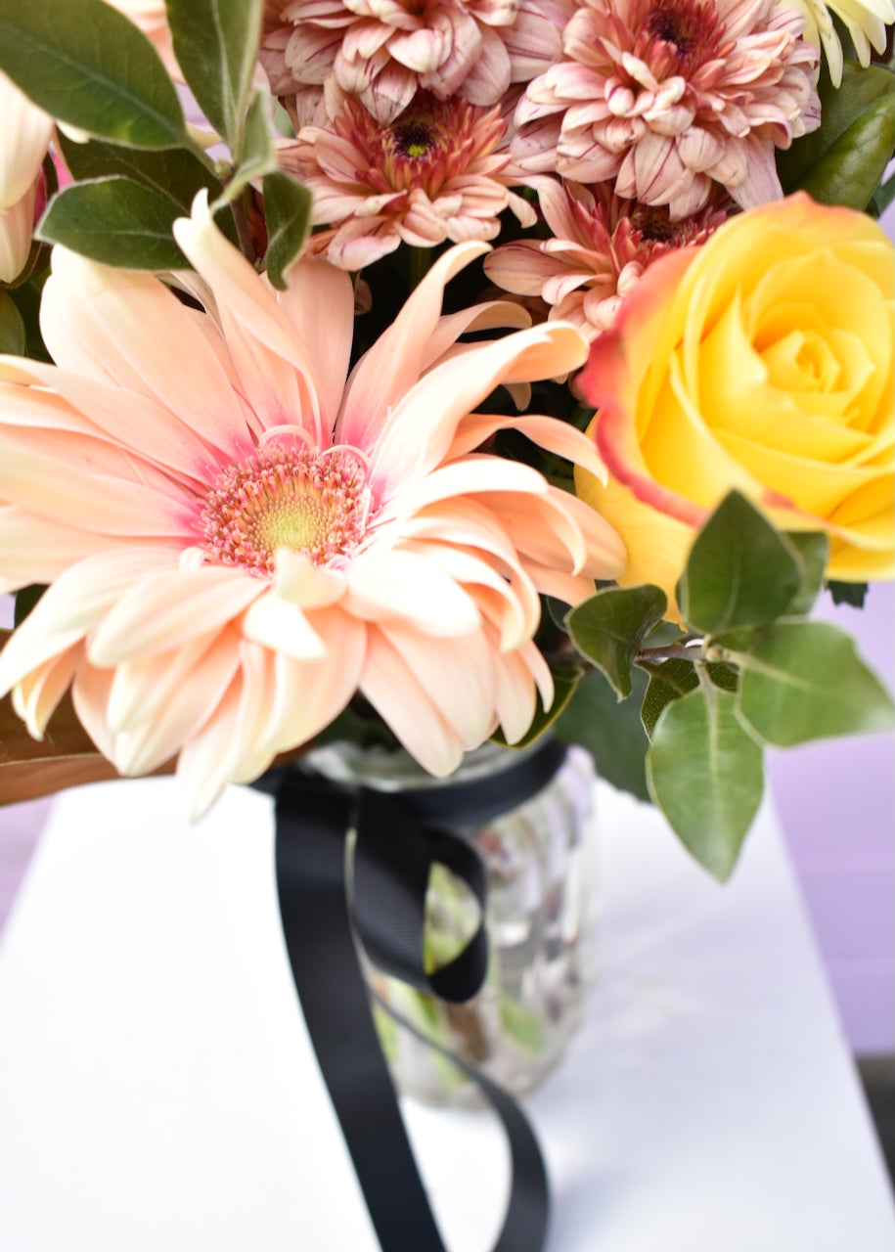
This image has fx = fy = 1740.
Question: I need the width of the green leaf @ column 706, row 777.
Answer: ~21 millimeters.

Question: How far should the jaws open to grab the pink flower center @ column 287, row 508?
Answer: ~27 millimeters.

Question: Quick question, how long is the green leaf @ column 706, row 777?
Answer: ~34 millimeters.

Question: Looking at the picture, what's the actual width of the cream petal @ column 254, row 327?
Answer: ~12 millimeters.

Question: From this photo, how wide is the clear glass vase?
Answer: ~74 millimeters.

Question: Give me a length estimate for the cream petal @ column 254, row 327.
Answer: ~52 millimeters.

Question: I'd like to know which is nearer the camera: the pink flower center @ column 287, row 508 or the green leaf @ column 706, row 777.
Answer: The green leaf.

